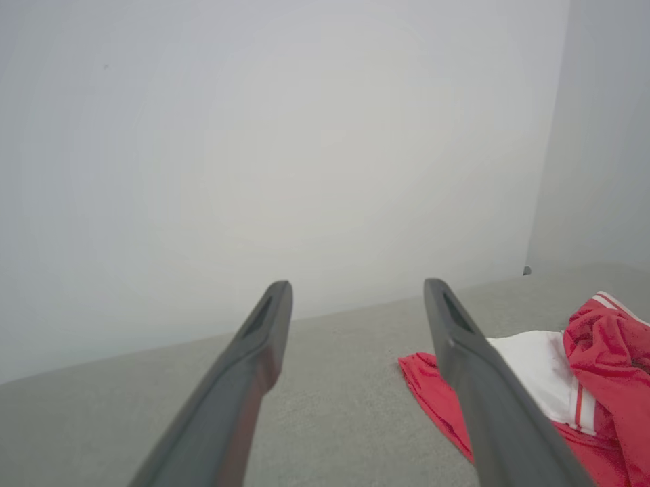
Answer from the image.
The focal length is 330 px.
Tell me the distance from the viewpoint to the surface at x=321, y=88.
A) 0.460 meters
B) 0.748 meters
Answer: A
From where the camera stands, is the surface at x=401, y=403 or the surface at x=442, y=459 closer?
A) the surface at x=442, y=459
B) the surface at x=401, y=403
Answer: A
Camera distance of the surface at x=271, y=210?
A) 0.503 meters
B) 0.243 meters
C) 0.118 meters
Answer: A
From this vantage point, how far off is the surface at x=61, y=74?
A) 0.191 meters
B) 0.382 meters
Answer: B
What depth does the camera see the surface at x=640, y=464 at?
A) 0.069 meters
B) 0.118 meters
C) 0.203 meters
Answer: C
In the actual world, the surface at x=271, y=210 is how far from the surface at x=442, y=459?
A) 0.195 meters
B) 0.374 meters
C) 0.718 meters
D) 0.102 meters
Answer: B
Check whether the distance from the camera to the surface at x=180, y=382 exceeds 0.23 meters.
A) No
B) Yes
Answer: B
